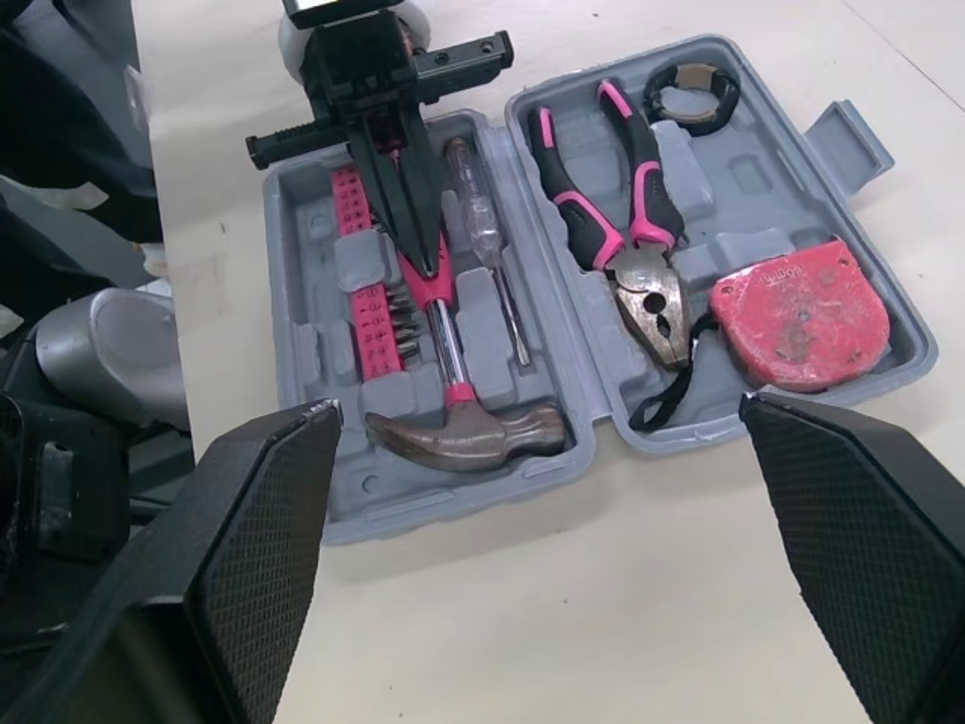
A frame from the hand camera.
the black tape roll at 689,92 camera depth:
30.1 cm
the red tape measure at 795,319 est. width:
6.0 cm
the open tool case at 309,364 distance from viewpoint:
25.8 cm
straight-line distance the pink-handled pliers at 634,228 to the black tape roll at 689,92:
10.0 cm
